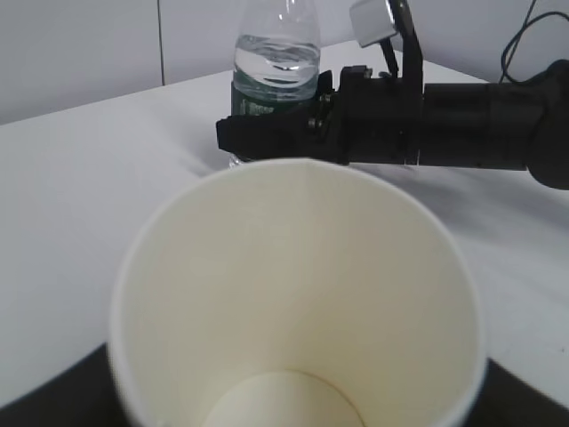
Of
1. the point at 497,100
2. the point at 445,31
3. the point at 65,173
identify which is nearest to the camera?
the point at 497,100

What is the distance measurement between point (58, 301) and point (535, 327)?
257mm

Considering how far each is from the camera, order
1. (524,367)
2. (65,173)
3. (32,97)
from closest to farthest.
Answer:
(524,367) < (65,173) < (32,97)

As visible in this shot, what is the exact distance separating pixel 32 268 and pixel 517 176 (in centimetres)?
38.5

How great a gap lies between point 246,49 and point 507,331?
0.220 m

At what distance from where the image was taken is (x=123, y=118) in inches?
15.43

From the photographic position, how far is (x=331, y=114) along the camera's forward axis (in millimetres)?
271

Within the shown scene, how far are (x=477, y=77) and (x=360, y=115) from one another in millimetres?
475

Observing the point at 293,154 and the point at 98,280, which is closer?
the point at 98,280

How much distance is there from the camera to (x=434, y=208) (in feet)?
1.101

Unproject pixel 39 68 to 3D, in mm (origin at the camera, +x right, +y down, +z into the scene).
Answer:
(-213, -114, 383)

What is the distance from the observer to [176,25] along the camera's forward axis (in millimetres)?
462

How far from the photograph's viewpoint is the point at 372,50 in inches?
26.94

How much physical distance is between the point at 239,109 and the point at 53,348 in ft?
0.560

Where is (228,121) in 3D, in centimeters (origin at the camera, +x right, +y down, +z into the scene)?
(-3.7, -5.2, 29.1)

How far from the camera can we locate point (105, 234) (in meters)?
0.266

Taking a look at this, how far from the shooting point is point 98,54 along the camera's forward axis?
0.416 meters

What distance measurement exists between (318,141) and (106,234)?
141 millimetres

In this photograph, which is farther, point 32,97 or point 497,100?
point 32,97

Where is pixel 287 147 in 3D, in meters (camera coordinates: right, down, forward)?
(0.002, -0.033, 0.280)

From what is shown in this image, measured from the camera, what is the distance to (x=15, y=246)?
24.9cm

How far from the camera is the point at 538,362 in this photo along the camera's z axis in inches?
8.98

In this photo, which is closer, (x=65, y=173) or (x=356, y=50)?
(x=65, y=173)
